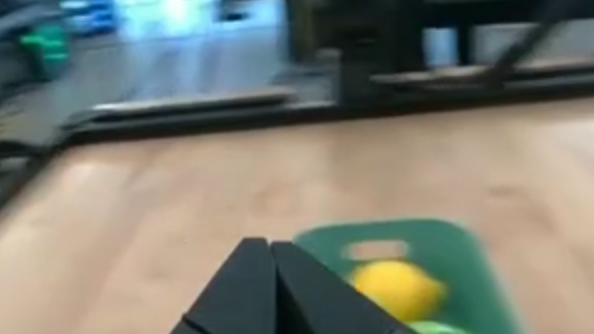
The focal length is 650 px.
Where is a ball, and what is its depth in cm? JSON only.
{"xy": [397, 285], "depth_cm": 35.3}
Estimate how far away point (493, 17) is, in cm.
105.0
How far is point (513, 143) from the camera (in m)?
0.621
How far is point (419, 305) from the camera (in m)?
0.348
